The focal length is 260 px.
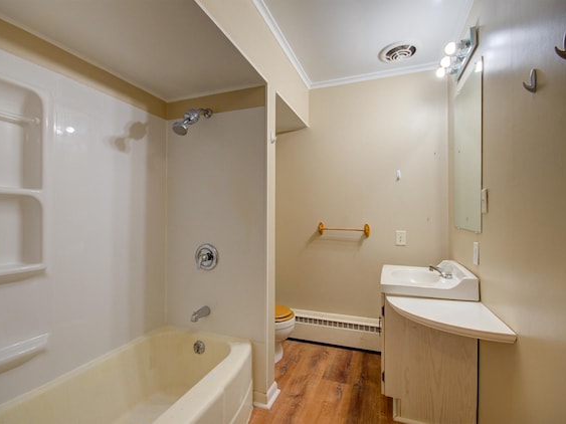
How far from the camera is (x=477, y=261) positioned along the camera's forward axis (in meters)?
1.53

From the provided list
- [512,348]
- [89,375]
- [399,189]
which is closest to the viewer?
[512,348]

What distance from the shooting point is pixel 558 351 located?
0.82m

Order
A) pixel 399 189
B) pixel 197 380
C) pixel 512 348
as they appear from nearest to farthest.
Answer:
pixel 512 348 < pixel 197 380 < pixel 399 189

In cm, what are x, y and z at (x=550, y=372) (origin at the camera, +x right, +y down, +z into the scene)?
(86, 51, 85)

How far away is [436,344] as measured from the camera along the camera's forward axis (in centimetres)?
146

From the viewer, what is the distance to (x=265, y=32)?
1.72 meters

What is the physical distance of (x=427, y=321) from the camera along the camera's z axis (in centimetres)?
125

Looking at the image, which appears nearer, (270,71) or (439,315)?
(439,315)

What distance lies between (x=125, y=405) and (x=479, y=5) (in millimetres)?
3032

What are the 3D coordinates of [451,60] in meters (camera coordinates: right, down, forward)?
(1.17, -1.05, 1.83)

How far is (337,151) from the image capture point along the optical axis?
2.53 meters

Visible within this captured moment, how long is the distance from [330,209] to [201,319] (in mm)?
1469

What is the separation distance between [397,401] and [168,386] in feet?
4.72

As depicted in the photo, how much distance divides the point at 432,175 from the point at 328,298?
1452 millimetres

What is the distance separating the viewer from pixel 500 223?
1.23 m

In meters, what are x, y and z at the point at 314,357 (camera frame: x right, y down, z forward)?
(0.27, 1.26, 2.28)

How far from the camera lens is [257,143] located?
66.8 inches

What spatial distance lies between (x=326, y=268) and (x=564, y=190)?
1913 millimetres

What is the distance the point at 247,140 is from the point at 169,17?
741 millimetres

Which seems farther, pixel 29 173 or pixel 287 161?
pixel 287 161

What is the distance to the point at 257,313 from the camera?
169 cm

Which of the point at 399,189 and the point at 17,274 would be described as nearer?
the point at 17,274
